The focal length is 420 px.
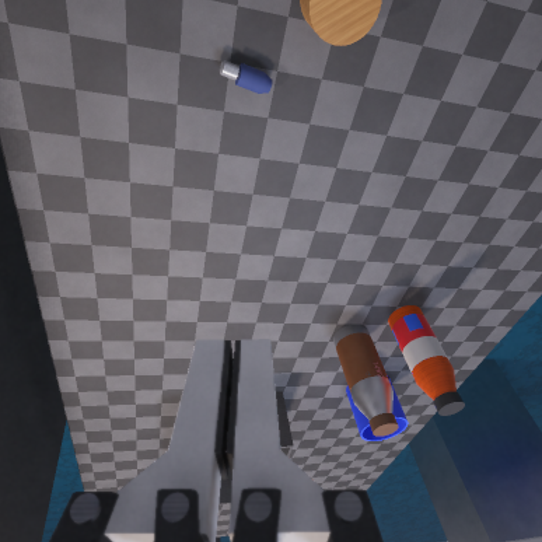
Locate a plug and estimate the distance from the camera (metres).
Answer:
(247, 77), 0.308 metres

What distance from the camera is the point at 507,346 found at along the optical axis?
1958 mm

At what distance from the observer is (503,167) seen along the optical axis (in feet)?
1.37

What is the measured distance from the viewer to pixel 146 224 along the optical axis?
397 mm

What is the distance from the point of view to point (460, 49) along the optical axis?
333 millimetres

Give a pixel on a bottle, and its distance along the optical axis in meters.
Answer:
(366,377), 0.491 meters

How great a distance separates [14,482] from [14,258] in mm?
432

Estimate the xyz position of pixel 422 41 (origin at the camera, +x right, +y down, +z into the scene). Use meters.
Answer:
(0.116, -0.176, 0.325)

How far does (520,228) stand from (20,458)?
3.139ft

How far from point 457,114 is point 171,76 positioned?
0.24 metres

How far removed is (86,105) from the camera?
318mm

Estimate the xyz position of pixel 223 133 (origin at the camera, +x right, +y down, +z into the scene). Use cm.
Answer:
(-4.0, -11.3, 34.9)

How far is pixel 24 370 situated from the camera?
0.83 m

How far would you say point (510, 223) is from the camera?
0.47 meters

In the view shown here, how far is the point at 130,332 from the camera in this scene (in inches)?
19.42
